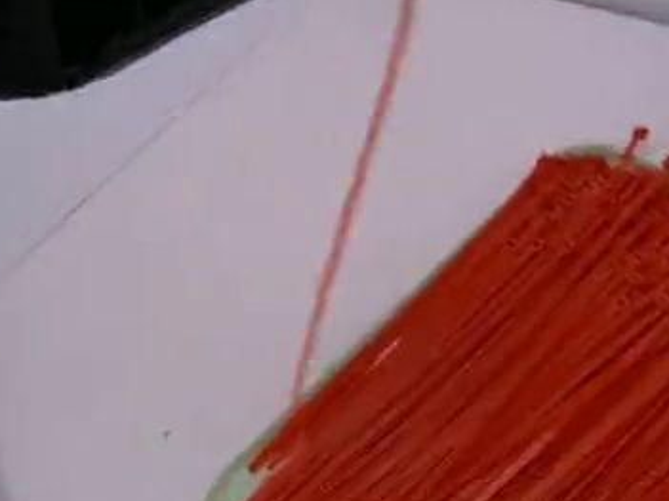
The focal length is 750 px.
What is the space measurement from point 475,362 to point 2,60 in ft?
1.30

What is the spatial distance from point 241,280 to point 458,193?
19.0 cm

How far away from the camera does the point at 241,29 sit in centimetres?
83.4

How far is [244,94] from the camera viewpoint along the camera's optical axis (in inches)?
31.58

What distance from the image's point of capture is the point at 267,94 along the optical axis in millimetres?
781

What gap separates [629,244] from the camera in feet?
1.54

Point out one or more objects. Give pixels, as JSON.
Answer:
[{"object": "single cable tie", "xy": [357, 193]}]

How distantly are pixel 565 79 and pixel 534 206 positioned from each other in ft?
0.48

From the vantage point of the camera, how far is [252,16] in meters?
0.84

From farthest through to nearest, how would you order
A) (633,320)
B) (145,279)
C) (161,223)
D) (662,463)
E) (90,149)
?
(90,149) → (161,223) → (145,279) → (633,320) → (662,463)

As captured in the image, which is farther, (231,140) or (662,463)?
(231,140)

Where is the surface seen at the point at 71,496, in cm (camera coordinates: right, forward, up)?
(-20.1, 55.1, -18.8)

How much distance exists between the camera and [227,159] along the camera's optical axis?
0.74m

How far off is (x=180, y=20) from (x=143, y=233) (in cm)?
63.4

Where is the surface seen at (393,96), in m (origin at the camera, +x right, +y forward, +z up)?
(0.053, 0.691, 0.138)

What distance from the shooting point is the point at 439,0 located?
29.71 inches

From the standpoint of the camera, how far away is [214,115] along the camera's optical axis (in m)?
0.80

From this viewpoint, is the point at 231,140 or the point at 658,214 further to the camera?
the point at 231,140
